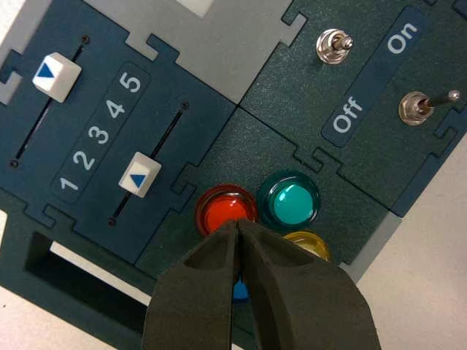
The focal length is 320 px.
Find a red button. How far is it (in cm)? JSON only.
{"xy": [226, 203], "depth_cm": 15.7}
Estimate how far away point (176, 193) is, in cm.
16.3
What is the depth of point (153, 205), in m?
0.163
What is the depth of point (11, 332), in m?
0.263
